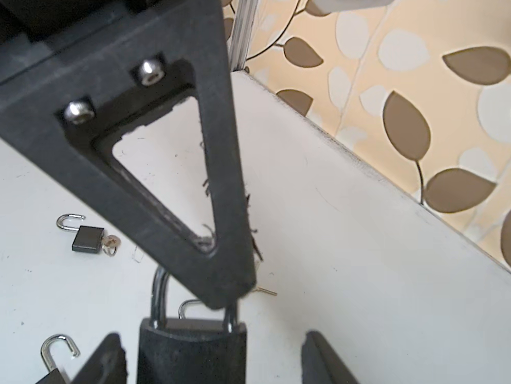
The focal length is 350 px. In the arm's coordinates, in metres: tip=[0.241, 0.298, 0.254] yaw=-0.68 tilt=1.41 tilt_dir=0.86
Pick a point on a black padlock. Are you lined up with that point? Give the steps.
Black padlock: at (190, 382)
Spot straight below the gripper: (211, 353)
Error right in the image ≈ -0.005 m
Error up in the image ≈ -0.004 m
Image right, in the arm's axes = (cos(yaw), sin(yaw)) = (cos(-0.68), sin(-0.68)) = (0.778, -0.629)
Image up, in the arm's axes = (-sin(yaw), cos(yaw)) = (0.629, 0.778)
Move = error right * image right + error up * image up = -0.005 * (0.778, -0.629) + (-0.004) * (0.629, 0.778) = (-0.006, 0.000) m
New position = tip + move = (0.241, 0.298) + (-0.006, 0.000) = (0.235, 0.298) m
Distance to move = sqrt((-0.006)^2 + 0.000^2) = 0.006 m
Lined up (within 0.02 m)? 0.006 < 0.02, so yes
